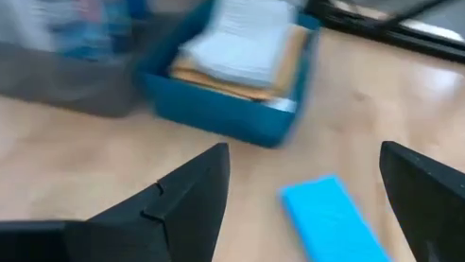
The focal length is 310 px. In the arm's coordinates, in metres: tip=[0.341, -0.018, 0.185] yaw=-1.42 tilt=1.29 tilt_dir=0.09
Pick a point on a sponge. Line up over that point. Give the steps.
Sponge: at (334, 218)
Where the gripper would land: below the picture
Offset right in the picture ≈ 0.081 m
Offset up in the picture ≈ 0.089 m
Picture right, in the arm's axes = (cos(yaw), sin(yaw)) = (cos(-1.42), sin(-1.42)) = (0.150, -0.989)
Picture up, in the arm's axes = (-sin(yaw), cos(yaw)) = (0.989, 0.150)
Move = offset right * picture right + offset up * picture up = 0.081 * (0.150, -0.989) + 0.089 * (0.989, 0.150) = (0.100, -0.067) m
Target = tip + move = (0.341, -0.018) + (0.100, -0.067) = (0.441, -0.085) m
Distance to move = sqrt(0.100^2 + (-0.067)^2) = 0.120 m
Lined up before moving (within 0.02 m)? 0.120 >= 0.02, so no
